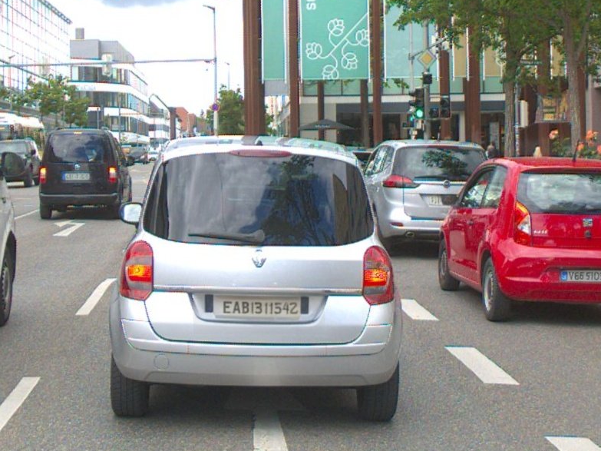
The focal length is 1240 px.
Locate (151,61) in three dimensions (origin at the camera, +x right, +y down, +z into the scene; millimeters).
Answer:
(-7834, -8173, 64523)

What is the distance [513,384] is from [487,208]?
154 inches

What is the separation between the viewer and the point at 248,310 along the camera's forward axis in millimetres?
6617

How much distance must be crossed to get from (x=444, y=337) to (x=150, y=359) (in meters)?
4.15

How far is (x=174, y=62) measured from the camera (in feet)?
212

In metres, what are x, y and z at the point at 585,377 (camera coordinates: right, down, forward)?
(1.97, 1.00, 8.76)

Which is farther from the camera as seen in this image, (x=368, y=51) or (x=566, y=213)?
(x=368, y=51)

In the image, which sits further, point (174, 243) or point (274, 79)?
point (274, 79)

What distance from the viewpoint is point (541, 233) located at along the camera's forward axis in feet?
36.7

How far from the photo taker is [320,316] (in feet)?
21.9

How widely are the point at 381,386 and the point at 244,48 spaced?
72017 mm

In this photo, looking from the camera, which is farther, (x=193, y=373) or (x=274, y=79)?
(x=274, y=79)

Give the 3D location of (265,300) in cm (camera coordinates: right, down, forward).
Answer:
(-19, 39, 676)

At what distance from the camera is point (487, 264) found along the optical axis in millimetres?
11887

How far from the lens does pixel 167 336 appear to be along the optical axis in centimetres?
664

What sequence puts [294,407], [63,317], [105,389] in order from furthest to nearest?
[63,317] → [105,389] → [294,407]

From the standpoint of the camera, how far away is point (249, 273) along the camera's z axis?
21.7ft

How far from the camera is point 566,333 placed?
1062cm

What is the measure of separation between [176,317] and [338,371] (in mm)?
904

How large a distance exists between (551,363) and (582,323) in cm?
235

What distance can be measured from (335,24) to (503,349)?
5589 centimetres

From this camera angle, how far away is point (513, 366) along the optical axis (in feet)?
29.5

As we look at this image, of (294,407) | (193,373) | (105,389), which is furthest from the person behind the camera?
(105,389)
